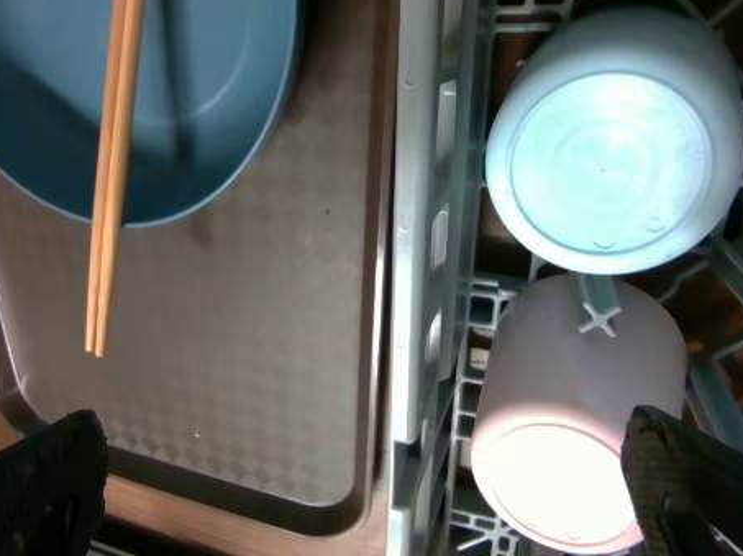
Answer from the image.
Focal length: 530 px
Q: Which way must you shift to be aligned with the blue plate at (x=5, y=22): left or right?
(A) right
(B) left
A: (B) left
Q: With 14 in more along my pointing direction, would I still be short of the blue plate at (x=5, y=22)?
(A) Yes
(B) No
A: (B) No
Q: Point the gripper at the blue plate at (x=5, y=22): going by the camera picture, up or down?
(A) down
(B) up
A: (B) up
